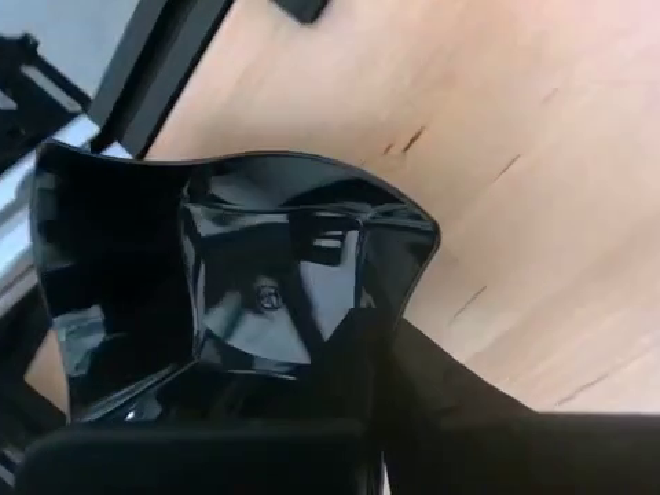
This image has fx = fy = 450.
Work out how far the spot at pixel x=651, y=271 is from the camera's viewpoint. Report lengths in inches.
about 4.0 inches
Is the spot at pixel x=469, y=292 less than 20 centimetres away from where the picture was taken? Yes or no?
yes
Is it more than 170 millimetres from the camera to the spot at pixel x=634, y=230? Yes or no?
no
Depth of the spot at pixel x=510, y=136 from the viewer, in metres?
about 0.100 metres
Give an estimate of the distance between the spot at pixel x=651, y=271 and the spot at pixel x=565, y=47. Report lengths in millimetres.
about 54 millimetres
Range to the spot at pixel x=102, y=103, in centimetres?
about 12.0 centimetres
